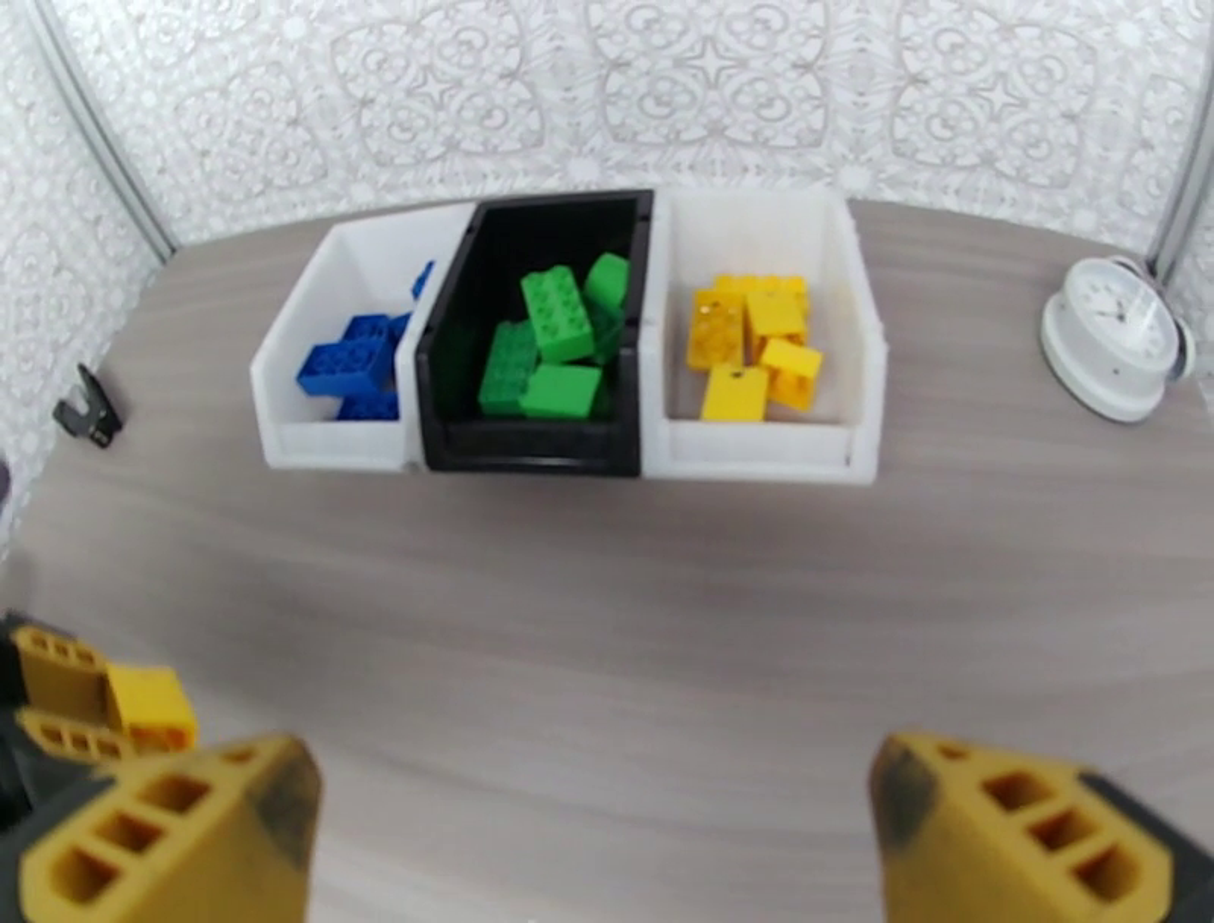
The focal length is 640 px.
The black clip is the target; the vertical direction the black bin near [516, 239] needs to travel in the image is down.
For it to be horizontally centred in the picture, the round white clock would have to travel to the left.
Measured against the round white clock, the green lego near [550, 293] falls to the left in the image.
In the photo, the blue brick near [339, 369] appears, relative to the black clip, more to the right.
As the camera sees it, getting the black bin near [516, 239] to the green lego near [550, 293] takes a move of 26 millimeters right, 47 millimeters down and 26 millimeters back.
